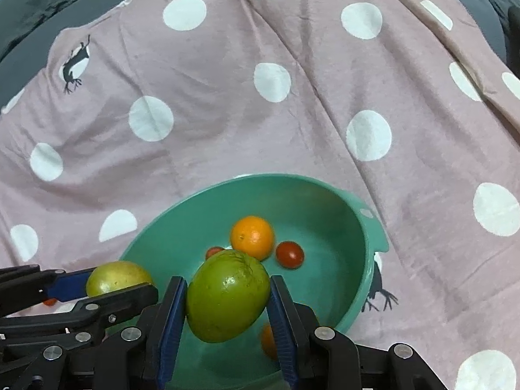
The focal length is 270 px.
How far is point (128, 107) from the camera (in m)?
0.36
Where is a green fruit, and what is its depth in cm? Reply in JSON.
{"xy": [229, 289], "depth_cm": 9.8}
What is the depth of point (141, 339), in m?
0.07
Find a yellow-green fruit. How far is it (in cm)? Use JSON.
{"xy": [115, 275], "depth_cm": 15.5}
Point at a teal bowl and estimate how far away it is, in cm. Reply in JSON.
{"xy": [338, 232], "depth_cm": 21.1}
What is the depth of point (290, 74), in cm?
37.7
